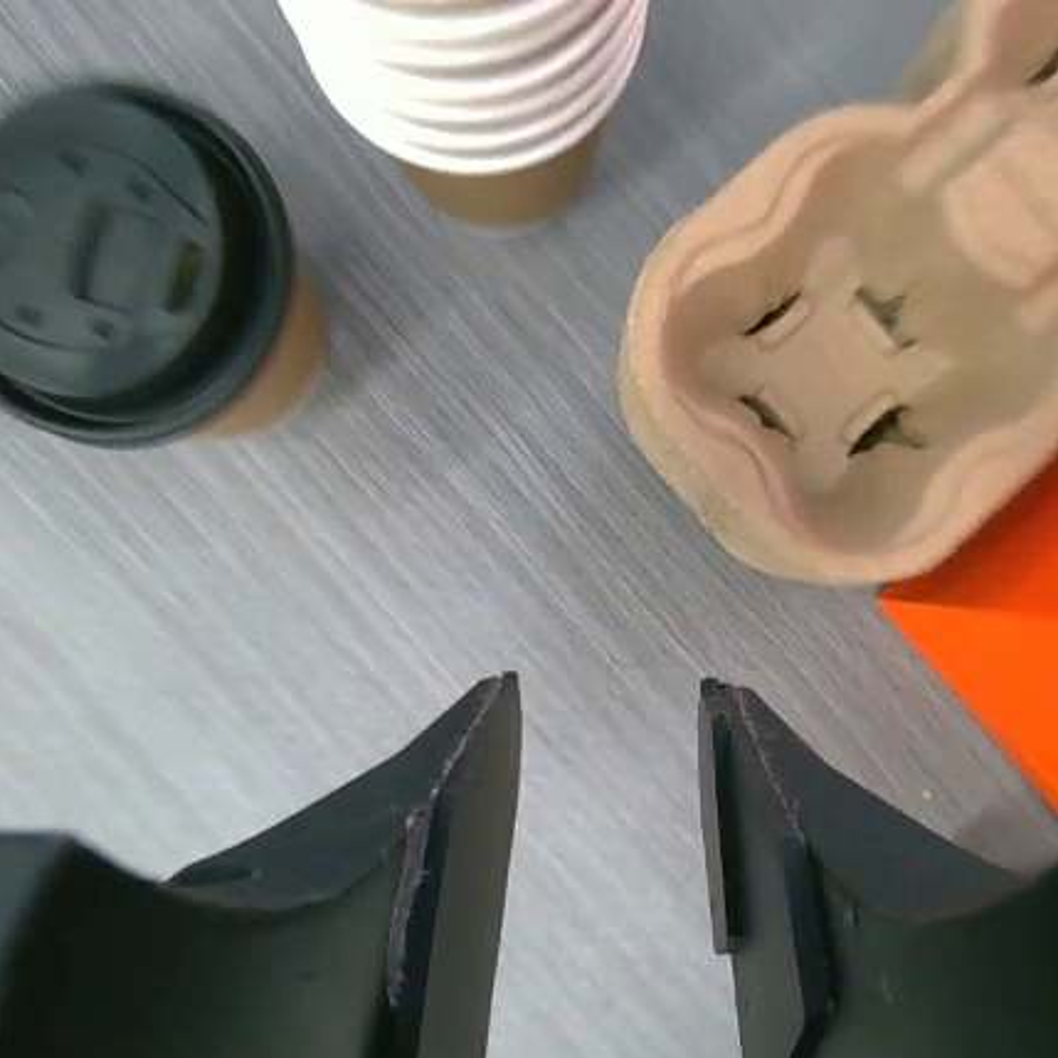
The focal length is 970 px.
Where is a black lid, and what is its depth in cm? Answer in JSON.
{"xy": [114, 240], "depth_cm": 22.6}
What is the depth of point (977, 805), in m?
0.347
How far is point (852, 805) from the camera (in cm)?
9.6
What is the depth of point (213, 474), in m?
0.329
